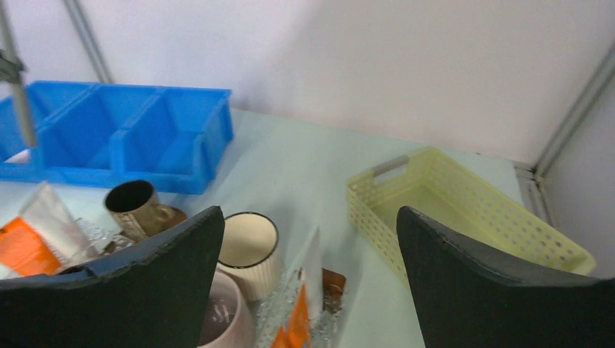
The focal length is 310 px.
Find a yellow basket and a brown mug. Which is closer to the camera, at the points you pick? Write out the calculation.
Yellow basket: at (421, 180), depth ≈ 60.2 cm
Brown mug: at (141, 217), depth ≈ 42.6 cm
Compare the depths: 42.6 < 60.2
Closer: brown mug
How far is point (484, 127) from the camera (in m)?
0.690
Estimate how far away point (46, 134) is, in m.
0.558
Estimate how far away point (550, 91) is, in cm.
60.2
